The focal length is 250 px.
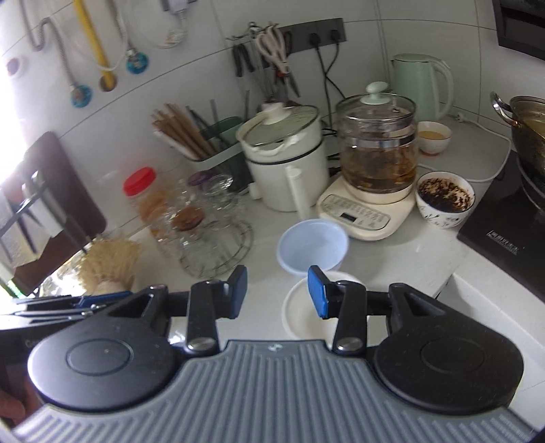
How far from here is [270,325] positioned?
36.1cm

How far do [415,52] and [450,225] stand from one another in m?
0.731

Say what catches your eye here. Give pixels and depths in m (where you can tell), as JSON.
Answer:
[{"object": "blue bowl", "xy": [312, 245], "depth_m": 0.449}, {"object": "glass kettle", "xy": [378, 147]}, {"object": "white bowl", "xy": [307, 314], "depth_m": 0.350}]

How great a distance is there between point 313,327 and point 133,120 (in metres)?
0.590

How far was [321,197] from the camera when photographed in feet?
1.660

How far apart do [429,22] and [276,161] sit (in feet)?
2.536

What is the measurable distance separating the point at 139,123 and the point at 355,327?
635 millimetres

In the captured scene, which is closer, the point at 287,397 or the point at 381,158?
the point at 287,397

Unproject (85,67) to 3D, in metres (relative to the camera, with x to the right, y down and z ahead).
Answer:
(-0.438, -0.326, 0.383)

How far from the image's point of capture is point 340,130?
41.8 cm

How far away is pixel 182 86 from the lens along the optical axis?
541 millimetres

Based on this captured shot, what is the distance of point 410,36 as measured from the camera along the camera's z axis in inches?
26.16

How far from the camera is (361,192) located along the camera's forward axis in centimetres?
44.7

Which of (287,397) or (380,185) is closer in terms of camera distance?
(287,397)

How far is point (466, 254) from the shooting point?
0.344m

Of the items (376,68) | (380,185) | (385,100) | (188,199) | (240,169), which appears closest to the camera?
(385,100)

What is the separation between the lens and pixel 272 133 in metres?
0.450

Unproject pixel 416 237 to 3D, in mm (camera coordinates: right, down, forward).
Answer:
(259, 52, 408)
